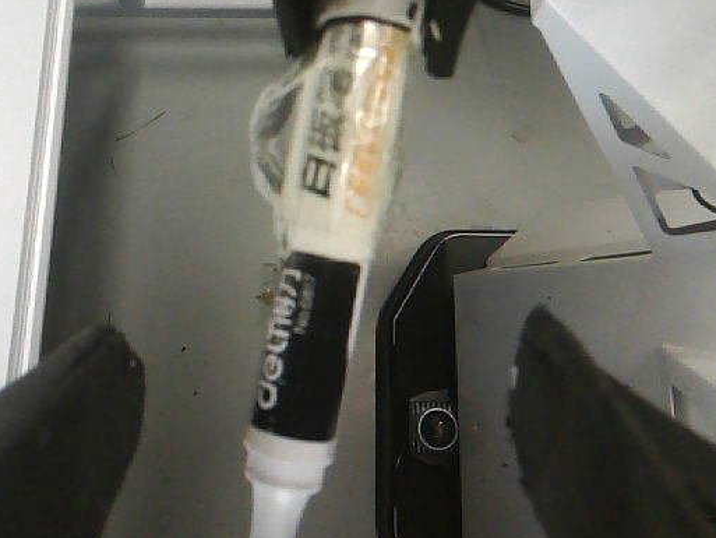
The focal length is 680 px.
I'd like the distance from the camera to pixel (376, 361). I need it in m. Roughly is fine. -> 1.03 metres.
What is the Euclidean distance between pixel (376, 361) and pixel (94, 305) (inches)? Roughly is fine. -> 17 inches.
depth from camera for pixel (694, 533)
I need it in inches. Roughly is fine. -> 3 inches.
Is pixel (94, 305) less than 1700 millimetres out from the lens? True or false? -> True.
